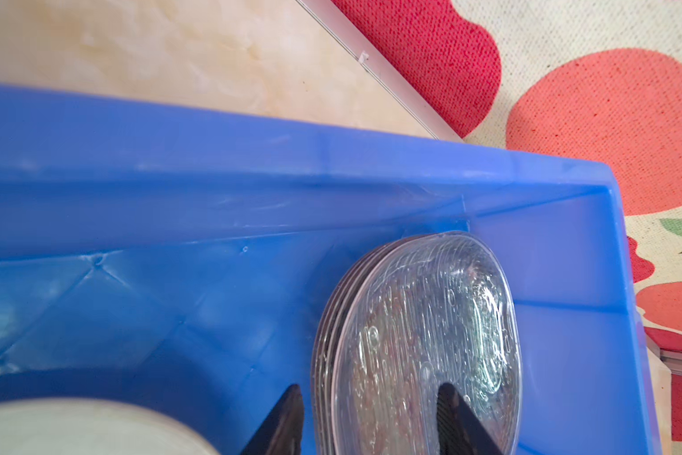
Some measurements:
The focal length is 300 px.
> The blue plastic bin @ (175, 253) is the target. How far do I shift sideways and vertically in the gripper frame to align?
Go 8.1 centimetres to the left and 2.2 centimetres up.
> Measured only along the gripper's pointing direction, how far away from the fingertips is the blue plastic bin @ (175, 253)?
Close to 4.6 centimetres.
